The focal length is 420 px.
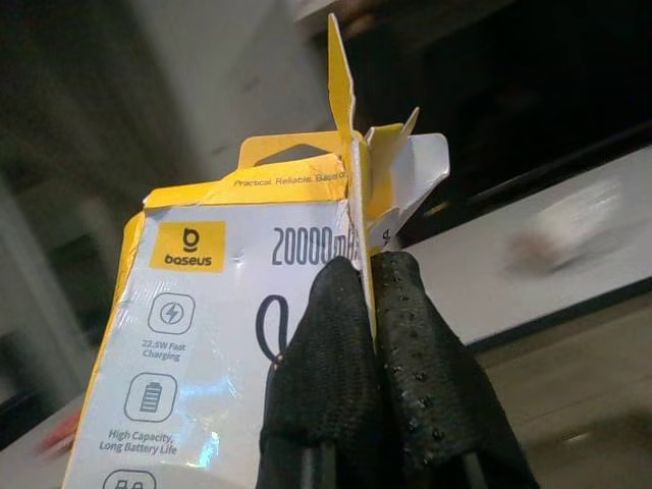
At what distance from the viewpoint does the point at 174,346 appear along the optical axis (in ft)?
0.42

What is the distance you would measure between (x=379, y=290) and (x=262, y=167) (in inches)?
3.40

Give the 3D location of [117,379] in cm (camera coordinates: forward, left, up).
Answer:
(12.6, 6.4, -4.1)

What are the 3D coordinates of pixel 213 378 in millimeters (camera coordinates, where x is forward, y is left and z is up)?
(124, 35, -41)

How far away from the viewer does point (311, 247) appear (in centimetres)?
13.4

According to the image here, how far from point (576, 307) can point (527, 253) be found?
125 mm

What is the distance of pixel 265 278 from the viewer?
0.13 metres

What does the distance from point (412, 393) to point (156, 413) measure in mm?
93

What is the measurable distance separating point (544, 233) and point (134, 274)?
55.3 centimetres

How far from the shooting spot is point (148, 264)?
14.3 cm

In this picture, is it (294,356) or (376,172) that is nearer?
(294,356)

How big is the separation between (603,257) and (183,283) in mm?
564

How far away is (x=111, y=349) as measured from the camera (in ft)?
0.43

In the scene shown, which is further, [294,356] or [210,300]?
[210,300]

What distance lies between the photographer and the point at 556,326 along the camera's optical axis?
443mm

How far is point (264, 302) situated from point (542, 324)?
1.373 ft

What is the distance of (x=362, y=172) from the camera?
0.12 m

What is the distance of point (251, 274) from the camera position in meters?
0.14

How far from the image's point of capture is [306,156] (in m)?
0.15

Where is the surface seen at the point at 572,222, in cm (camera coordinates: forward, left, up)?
(54.8, -32.1, 2.7)

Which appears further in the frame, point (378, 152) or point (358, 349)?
point (378, 152)
